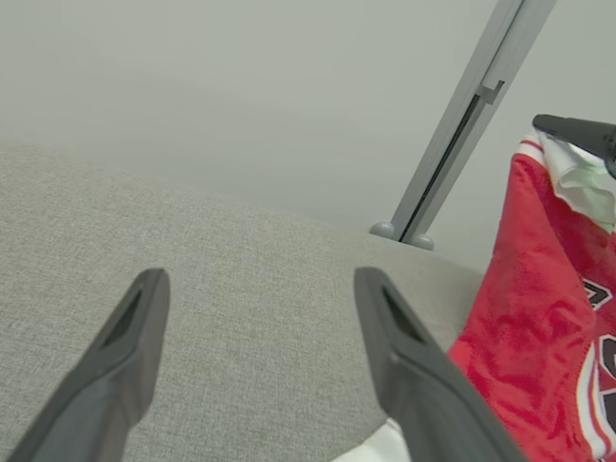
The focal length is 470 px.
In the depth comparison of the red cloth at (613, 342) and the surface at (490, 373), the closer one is the surface at (490, 373).
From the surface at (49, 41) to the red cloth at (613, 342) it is 76.7 cm.
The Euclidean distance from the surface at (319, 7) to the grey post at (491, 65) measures 25.7 cm.
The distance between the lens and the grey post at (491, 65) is 68.6 cm.
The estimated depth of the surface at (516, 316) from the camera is 29.2 cm.
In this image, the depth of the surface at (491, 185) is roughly 76.7 cm.
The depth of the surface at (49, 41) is 66.3 cm.
